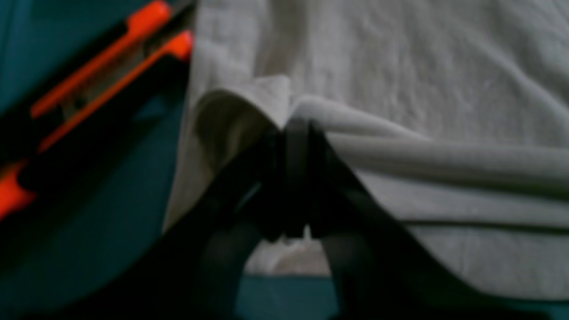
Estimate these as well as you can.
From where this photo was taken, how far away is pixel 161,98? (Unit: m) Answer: Depth: 0.147 m.
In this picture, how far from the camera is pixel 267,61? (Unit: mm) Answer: Depth: 148 mm.
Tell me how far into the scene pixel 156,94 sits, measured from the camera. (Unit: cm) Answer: About 14.4 cm.
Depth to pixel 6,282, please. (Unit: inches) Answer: I'd say 5.4 in.
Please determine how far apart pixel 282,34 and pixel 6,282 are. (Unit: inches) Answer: Roughly 7.5 in.
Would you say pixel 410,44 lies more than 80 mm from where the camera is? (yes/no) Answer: yes
